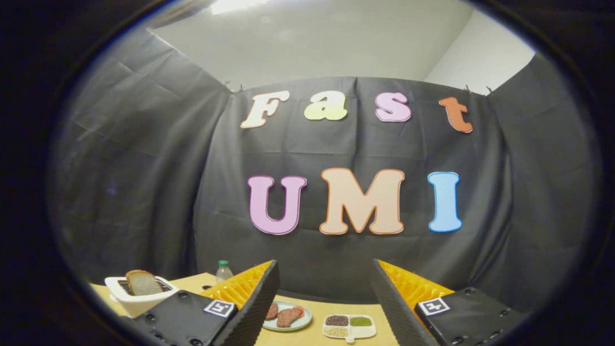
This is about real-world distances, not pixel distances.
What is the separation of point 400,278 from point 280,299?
28.29 inches

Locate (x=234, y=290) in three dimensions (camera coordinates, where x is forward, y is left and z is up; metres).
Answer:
(0.082, 0.047, -0.077)

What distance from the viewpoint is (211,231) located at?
85.0 centimetres

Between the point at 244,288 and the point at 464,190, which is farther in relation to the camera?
the point at 464,190

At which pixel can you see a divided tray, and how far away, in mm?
[350, 326], 345 mm

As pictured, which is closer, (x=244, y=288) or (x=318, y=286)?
(x=244, y=288)

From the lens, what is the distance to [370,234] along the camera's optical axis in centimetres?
65.9

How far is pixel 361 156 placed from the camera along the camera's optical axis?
0.755 m

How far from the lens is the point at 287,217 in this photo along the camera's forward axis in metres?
0.774

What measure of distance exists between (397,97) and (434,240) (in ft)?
2.608

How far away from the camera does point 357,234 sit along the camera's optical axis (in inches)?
26.56

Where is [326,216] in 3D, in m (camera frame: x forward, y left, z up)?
(0.729, -0.076, -0.202)

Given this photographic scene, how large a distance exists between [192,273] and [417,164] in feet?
4.401

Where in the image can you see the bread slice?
[143, 282]

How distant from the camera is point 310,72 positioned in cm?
167.7

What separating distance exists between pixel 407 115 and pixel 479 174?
18.64 inches

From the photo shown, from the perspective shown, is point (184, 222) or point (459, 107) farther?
point (184, 222)

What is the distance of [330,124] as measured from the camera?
843 mm

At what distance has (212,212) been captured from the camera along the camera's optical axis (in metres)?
0.882
